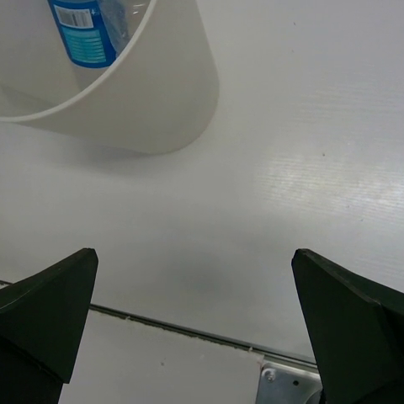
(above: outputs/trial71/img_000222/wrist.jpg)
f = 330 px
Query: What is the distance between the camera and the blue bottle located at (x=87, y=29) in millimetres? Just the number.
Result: 281
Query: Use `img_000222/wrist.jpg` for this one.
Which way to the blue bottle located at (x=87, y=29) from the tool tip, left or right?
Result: left
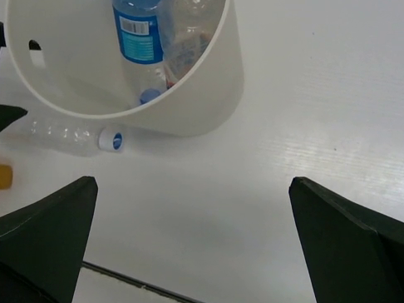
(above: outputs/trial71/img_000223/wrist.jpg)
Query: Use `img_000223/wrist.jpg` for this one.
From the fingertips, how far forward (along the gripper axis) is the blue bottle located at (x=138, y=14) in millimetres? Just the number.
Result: 217
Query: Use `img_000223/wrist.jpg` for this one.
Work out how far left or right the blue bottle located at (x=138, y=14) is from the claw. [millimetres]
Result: 53 to the left
